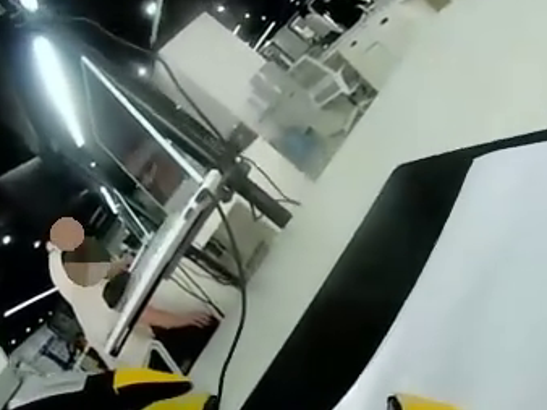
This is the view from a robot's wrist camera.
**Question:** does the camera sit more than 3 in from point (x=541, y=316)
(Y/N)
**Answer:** Y

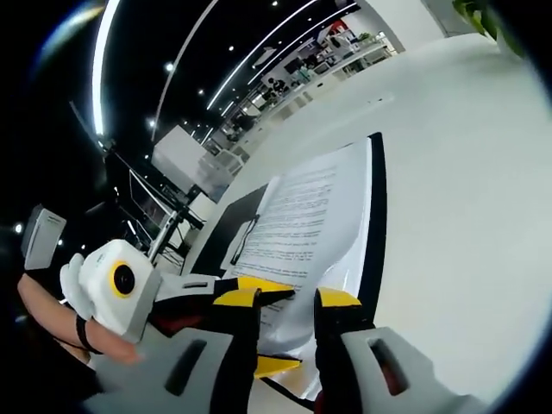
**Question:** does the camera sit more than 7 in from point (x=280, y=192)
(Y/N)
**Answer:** Y

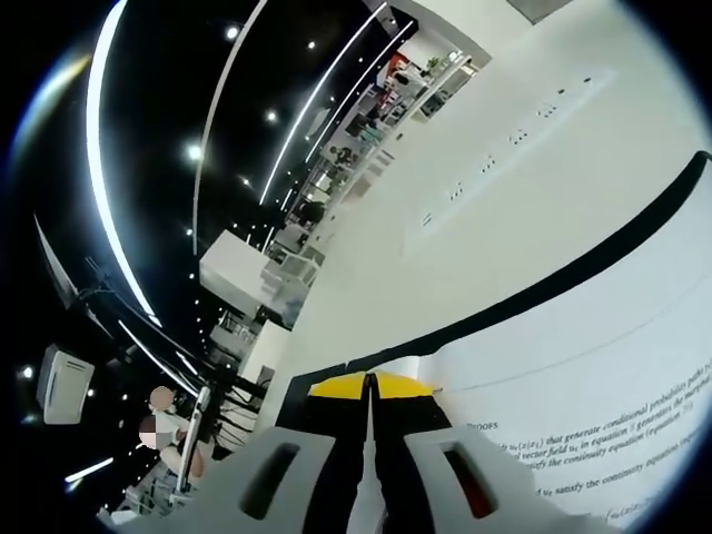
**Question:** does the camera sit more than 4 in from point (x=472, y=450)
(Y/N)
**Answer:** N

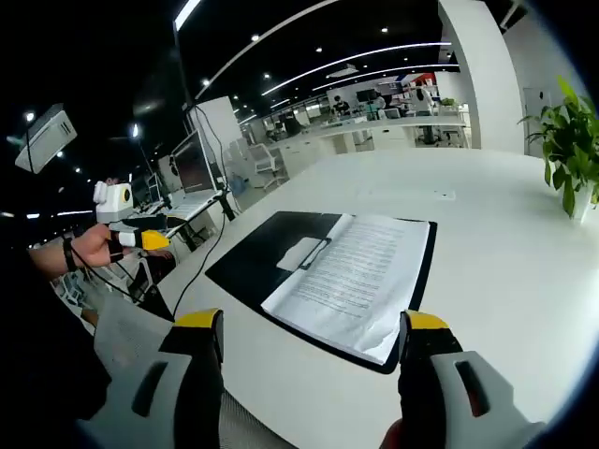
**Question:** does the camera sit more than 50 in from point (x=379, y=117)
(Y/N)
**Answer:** Y

